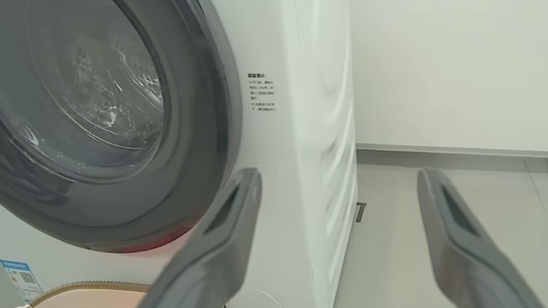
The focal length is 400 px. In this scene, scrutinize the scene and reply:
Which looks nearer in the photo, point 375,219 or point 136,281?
point 136,281

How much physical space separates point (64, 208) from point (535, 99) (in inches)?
38.77

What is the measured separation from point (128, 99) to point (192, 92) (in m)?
0.156

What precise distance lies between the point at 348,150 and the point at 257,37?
1.448ft

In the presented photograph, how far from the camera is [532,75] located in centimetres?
87.4

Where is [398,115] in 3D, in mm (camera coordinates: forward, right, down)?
(1036, 328, -103)

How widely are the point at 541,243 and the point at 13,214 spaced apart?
97.1 cm

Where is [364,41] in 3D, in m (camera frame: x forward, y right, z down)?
(0.964, 0.220, -0.277)

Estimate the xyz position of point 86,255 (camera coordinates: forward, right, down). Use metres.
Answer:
(0.665, -0.289, 0.157)

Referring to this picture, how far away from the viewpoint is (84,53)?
0.538 metres

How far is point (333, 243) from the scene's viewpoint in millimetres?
676

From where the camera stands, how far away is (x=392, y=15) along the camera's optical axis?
911mm

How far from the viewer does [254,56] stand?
42.3 centimetres

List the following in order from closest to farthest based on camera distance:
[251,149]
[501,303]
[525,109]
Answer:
[501,303]
[251,149]
[525,109]

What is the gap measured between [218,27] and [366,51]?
0.645 metres

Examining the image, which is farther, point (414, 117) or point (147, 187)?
point (414, 117)

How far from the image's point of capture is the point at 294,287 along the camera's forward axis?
1.879 feet

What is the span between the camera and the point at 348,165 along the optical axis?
81.0cm

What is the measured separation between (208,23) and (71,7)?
0.689 feet

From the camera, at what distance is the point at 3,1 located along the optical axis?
0.528 metres

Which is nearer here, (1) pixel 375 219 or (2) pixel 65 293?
(2) pixel 65 293

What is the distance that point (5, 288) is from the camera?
2.938 feet

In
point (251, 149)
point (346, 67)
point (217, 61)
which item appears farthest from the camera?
point (346, 67)
